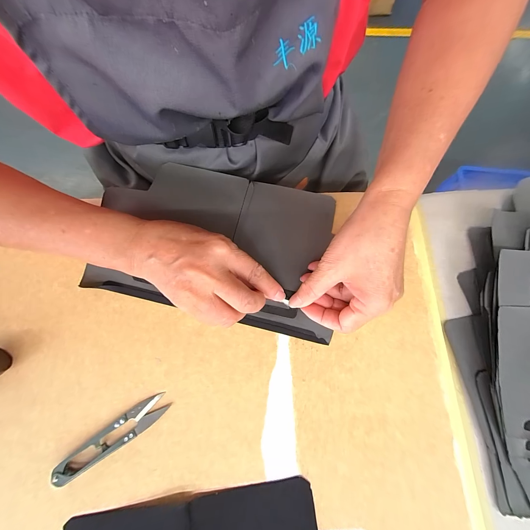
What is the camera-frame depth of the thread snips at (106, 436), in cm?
21.6
